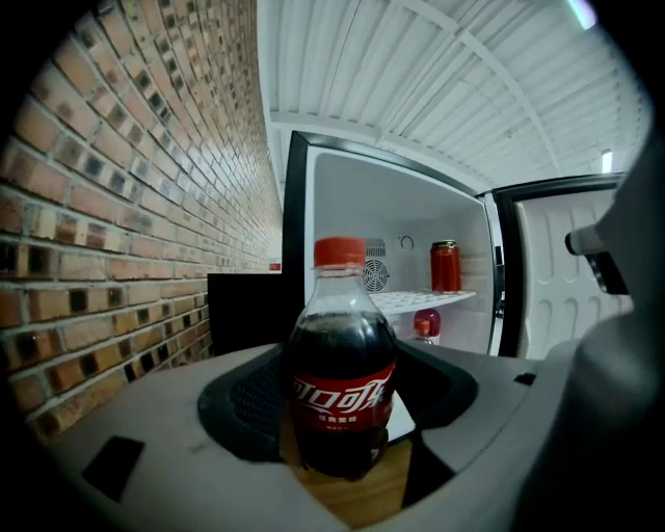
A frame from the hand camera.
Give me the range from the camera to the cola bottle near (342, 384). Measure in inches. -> The depth is 2.9 in.
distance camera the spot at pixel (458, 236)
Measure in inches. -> About 12.5 in.
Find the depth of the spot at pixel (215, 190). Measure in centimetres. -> I'd say 58.7 cm.
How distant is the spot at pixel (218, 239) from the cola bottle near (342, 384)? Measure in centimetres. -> Close to 85.9 cm.
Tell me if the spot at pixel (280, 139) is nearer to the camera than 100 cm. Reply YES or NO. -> NO
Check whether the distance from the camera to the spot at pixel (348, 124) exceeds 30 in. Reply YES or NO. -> YES
